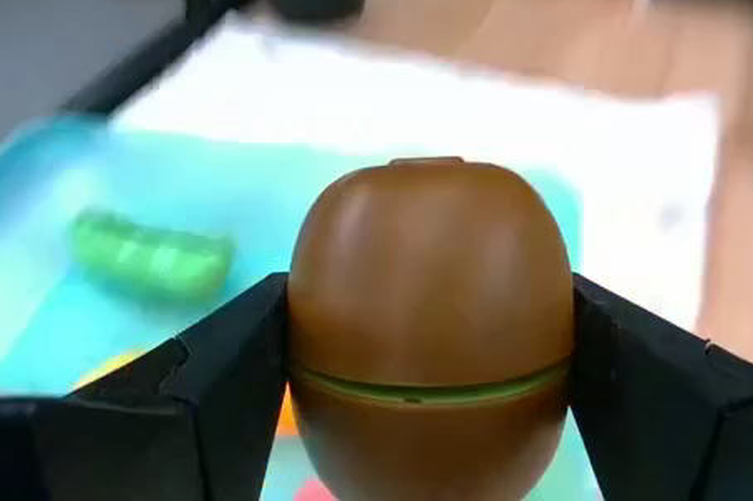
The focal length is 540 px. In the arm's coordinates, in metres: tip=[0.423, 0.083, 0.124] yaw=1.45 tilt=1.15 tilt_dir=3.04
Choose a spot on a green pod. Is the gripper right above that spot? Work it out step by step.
Green pod: pixel (166, 262)
Going straight down, the gripper lands at: (426, 301)
Gap right in the picture ≈ -0.109 m
Gap up in the picture ≈ 0.091 m
Picture right, in the arm's axes = (cos(yaw), sin(yaw)) = (cos(1.45), sin(1.45)) = (0.121, 0.993)
Picture up, in the arm's axes = (-sin(yaw), cos(yaw)) = (-0.993, 0.121)
Move = gap right × picture right + gap up × picture up = -0.109 × (0.121, 0.993) + 0.091 × (-0.993, 0.121) = (-0.104, -0.097) m
Goal = tip + move = (0.423, 0.083) + (-0.104, -0.097) = (0.319, -0.014) m
Distance to move = √((-0.104)² + (-0.097)²) = 0.142 m
Lined up (within 0.02 m)? 0.142 ≥ 0.02, so no
